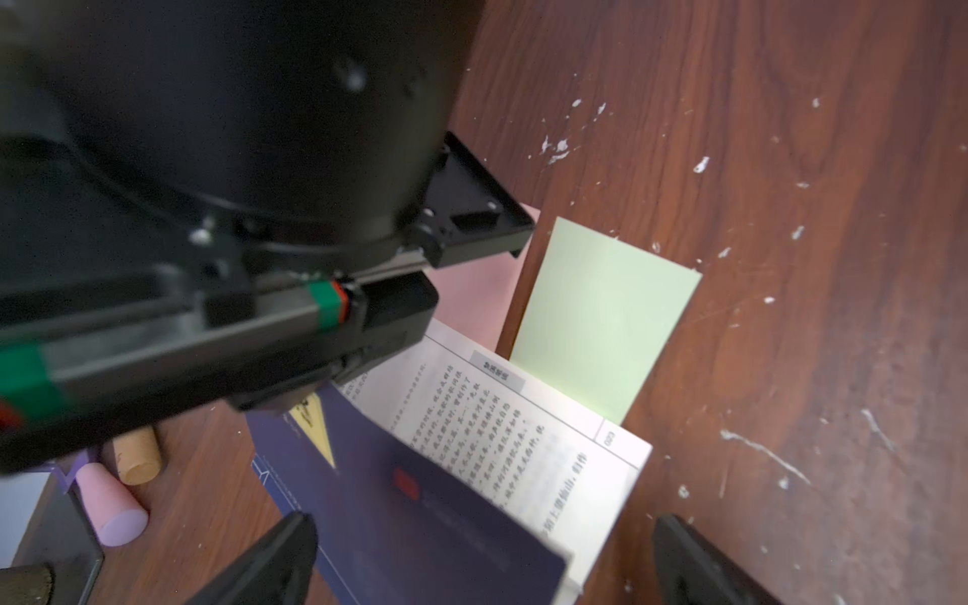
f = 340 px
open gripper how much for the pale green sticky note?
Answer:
5.9 cm.
